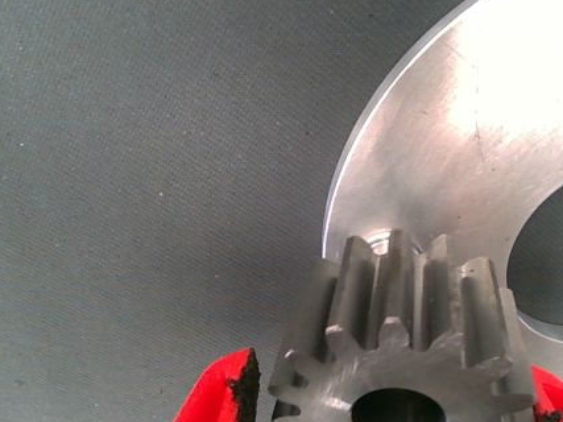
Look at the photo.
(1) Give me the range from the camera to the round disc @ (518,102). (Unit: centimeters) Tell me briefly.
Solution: Somewhere near 9.8 centimetres.
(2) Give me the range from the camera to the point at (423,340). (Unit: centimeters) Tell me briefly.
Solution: Somewhere near 7.0 centimetres.
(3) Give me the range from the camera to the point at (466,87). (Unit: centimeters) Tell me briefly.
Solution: Somewhere near 9.8 centimetres.
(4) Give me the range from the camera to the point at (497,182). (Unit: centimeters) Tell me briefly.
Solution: Somewhere near 10.5 centimetres.
